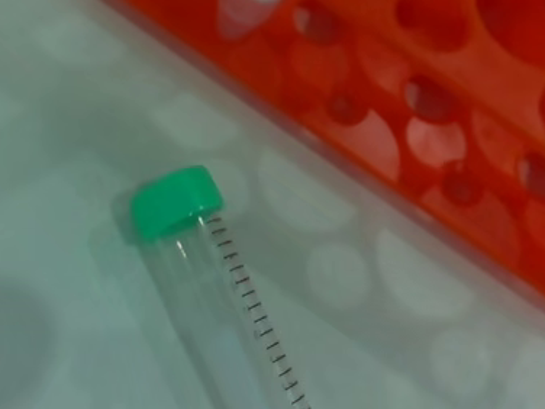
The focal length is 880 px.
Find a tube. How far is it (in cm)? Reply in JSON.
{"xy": [241, 348], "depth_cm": 20.8}
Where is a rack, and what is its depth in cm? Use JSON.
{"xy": [281, 80], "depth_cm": 22.7}
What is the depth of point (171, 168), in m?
0.220
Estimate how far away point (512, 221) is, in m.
0.227
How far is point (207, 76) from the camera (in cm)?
23.2
